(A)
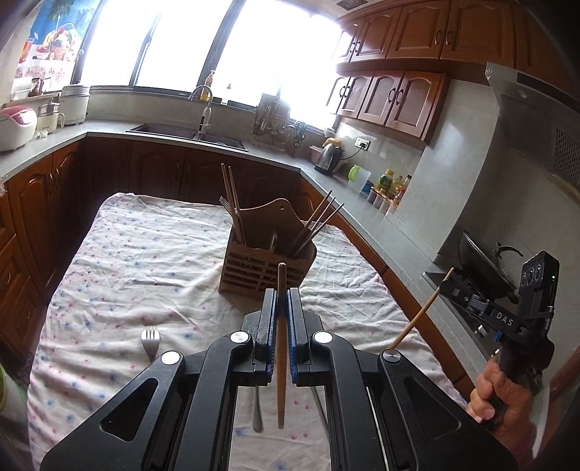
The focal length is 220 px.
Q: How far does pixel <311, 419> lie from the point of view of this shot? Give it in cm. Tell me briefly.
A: I'd say 24.3 centimeters.
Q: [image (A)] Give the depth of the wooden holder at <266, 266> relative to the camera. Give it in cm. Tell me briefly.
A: Close to 37.9 centimeters.
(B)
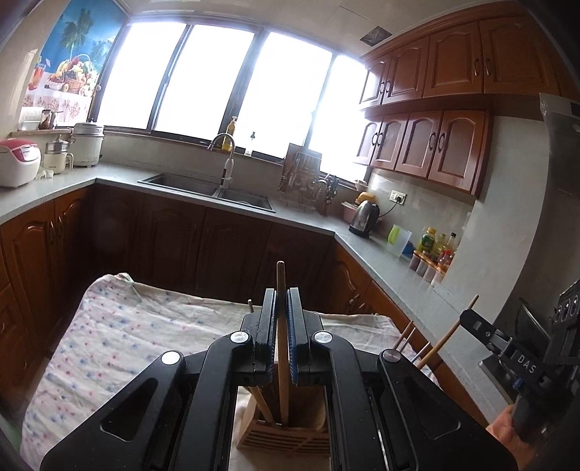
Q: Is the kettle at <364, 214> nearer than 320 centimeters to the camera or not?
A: yes
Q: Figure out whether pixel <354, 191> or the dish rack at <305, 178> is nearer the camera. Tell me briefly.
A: The dish rack at <305, 178> is the nearer one.
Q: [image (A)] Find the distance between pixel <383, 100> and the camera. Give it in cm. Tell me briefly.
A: Pixel <383, 100> sits about 109.2 centimeters away.
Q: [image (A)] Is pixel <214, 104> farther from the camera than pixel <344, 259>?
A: yes
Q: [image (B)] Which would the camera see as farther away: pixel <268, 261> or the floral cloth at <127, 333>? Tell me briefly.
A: Probably pixel <268, 261>.
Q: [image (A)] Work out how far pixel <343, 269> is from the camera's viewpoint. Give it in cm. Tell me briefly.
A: Approximately 62.5 centimeters.
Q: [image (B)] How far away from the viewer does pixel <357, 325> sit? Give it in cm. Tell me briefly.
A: Around 54.2 centimeters.
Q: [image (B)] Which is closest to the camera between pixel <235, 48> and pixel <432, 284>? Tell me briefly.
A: That would be pixel <432, 284>.
